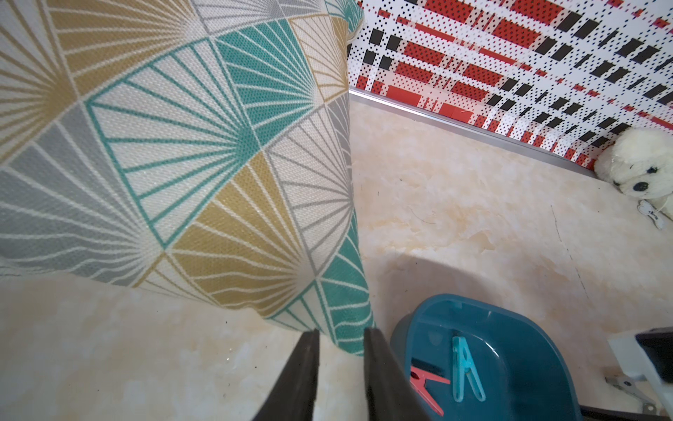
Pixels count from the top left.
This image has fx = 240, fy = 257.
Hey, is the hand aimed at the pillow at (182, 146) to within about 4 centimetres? no
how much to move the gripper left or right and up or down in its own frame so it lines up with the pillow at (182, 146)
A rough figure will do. The in-plane displacement from the gripper axis to the pillow at (182, 146) amounts to 8 centimetres left and 6 centimetres up.
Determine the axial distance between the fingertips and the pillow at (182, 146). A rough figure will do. Along where the gripper points, the separation between its tips and the pillow at (182, 146) is 6 centimetres.
